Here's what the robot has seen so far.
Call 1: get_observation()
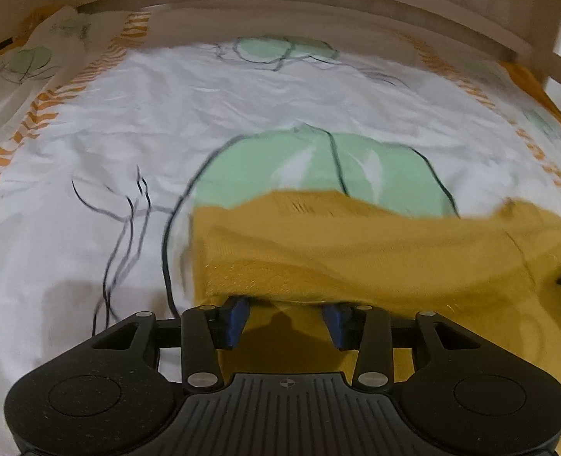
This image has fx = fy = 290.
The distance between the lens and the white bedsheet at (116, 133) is 25.6 centimetres.
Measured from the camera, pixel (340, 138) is 24.5 centimetres away.
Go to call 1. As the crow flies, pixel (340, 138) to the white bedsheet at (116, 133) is 22.8 centimetres.
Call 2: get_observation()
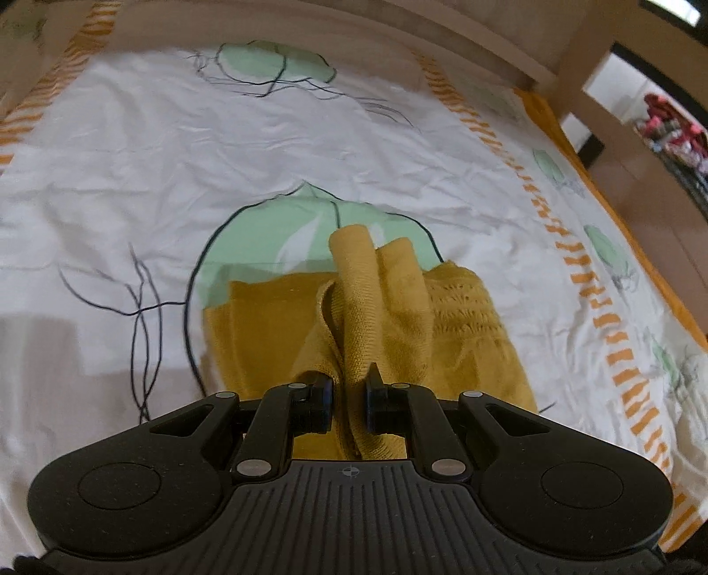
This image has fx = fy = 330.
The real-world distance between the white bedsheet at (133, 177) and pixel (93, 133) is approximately 10.4 centimetres.
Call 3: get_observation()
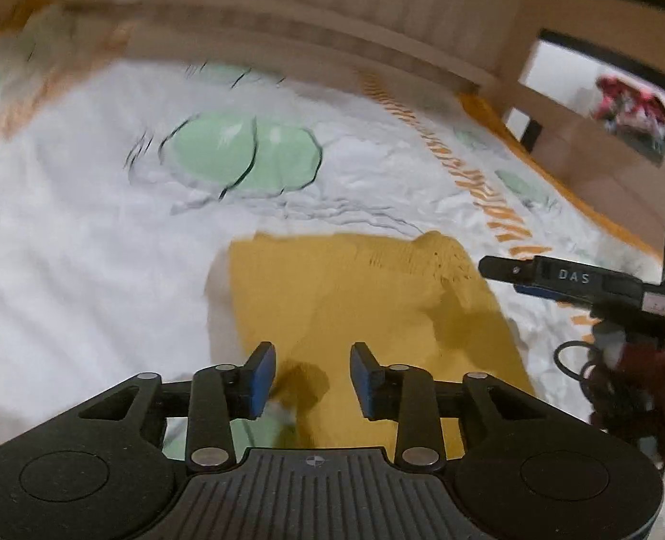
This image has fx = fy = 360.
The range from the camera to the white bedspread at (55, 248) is 20.2 centimetres.
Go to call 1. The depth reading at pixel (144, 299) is 14.2 centimetres.
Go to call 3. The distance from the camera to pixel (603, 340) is 16.8 centimetres.
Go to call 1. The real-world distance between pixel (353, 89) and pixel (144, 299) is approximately 35.6 centimetres.
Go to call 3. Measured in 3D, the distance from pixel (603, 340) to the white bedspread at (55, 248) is 37.4 centimetres.
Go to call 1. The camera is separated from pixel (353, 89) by 35.3 centimetres.
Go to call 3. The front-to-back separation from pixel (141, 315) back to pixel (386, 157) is 33.8 centimetres.
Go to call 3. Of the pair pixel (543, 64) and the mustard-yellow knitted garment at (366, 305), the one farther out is pixel (543, 64).
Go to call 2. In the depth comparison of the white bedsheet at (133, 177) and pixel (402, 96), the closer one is the white bedsheet at (133, 177).
